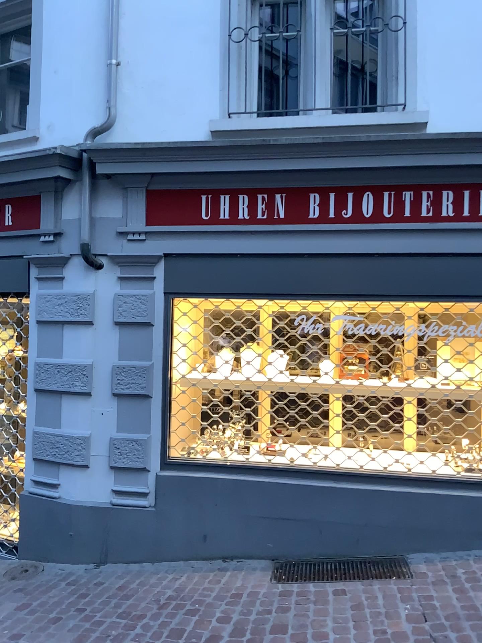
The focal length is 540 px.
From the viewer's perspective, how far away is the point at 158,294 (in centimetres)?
404

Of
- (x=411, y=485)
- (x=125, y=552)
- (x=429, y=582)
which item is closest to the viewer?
(x=429, y=582)

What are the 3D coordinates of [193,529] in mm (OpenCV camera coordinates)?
(-343, 1583, 3934)

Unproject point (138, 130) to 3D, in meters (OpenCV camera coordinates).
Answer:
(-0.78, -1.40, 4.09)

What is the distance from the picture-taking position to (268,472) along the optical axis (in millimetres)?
3914

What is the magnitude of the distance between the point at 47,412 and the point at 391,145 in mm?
3233

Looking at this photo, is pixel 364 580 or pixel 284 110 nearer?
pixel 364 580

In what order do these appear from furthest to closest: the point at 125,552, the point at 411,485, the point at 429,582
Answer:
the point at 125,552
the point at 411,485
the point at 429,582

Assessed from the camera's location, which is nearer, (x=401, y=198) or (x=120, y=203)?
(x=401, y=198)

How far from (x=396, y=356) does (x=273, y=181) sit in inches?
62.0

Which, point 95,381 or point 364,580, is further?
point 95,381

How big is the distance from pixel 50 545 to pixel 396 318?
3155mm

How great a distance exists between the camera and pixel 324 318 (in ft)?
13.0

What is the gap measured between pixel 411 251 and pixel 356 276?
0.42 m

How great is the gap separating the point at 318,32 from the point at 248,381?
2.59 metres

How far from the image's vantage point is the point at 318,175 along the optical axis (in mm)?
3805

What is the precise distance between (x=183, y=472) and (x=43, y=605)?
121 cm

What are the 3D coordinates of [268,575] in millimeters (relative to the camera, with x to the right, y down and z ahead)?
(191, 1732, 3559)

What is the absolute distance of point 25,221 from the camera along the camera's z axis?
4402mm

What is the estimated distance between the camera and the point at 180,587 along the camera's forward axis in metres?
3.46

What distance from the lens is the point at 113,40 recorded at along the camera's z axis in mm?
4152

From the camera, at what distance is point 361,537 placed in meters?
3.75

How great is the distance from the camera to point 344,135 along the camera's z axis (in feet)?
12.0
